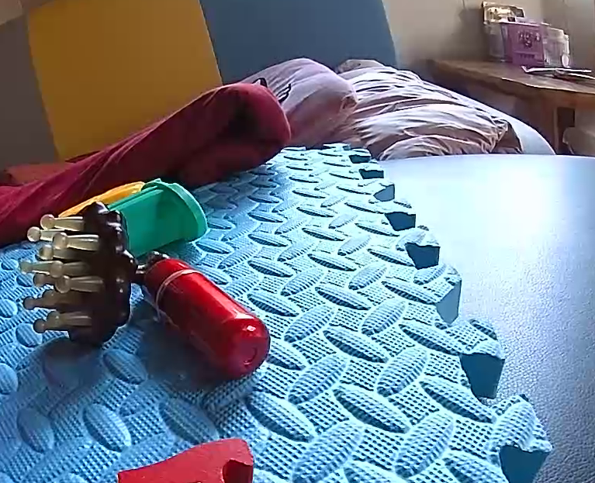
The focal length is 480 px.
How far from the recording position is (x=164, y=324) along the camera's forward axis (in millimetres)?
207

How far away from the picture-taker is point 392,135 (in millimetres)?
545

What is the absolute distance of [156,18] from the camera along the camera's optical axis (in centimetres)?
89.6

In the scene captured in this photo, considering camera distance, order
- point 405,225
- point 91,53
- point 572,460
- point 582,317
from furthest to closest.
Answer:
point 91,53
point 405,225
point 582,317
point 572,460

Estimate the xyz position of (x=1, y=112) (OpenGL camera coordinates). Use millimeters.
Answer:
(-622, 334, -898)

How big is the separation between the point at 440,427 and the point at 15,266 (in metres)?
0.30

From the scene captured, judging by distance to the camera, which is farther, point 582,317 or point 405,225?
point 405,225

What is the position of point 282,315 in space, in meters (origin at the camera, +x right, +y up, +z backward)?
(-0.006, -0.032, -0.206)

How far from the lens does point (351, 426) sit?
14.5 centimetres

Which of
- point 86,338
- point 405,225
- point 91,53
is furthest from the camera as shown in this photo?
point 91,53

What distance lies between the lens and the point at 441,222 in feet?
1.06

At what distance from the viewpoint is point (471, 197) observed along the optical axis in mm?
367

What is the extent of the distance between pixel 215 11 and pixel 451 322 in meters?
0.90

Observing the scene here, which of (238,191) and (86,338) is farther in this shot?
(238,191)

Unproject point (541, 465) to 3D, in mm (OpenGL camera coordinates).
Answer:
(84, -64, -129)

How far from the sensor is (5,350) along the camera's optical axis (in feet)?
0.67

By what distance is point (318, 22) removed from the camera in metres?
0.93

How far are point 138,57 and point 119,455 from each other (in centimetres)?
92.9

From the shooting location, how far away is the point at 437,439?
0.449 ft

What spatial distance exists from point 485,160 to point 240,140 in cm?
25.4

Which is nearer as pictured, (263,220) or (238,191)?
(263,220)

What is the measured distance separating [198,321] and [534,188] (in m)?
0.34

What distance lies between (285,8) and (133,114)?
0.39 meters
